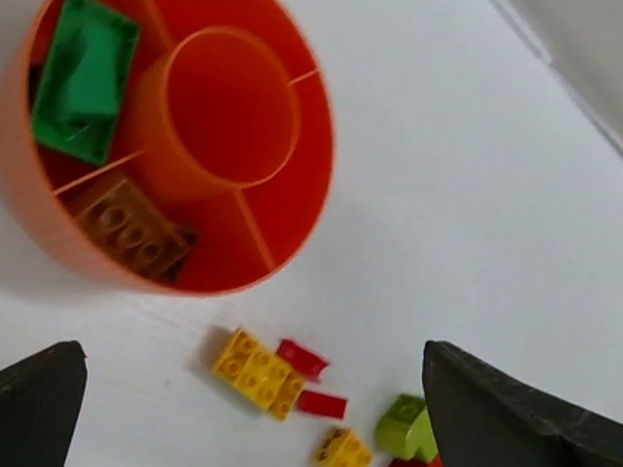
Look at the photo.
Prompt: To drag the yellow brick at (341, 457) away from the green brick at (85, 76), should I pull it rightward in the picture?
Response: yes

Prompt: Tap the yellow brick at (341, 457) on its left side, camera view. Does the yellow brick at (341, 457) end up closer or farther, relative to the green brick at (85, 76)?
Response: farther

